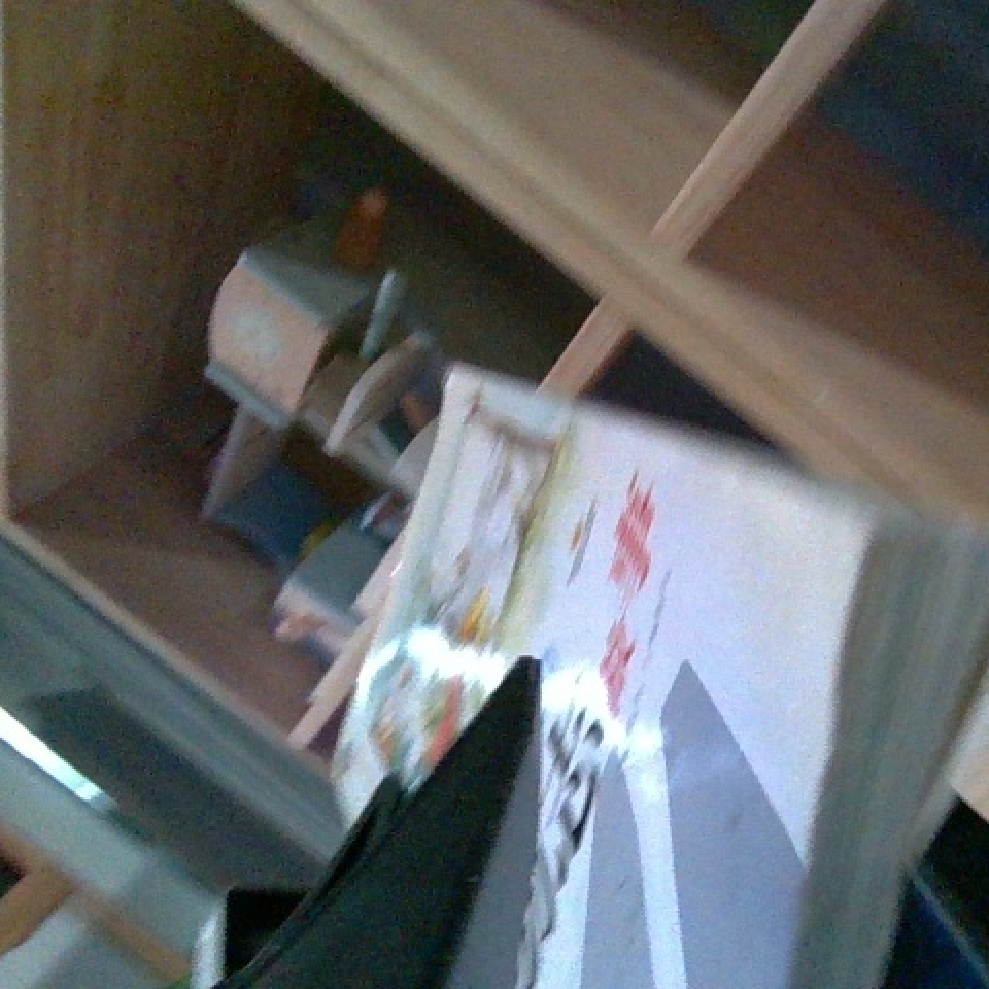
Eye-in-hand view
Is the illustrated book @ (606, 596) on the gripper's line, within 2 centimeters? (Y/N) Y
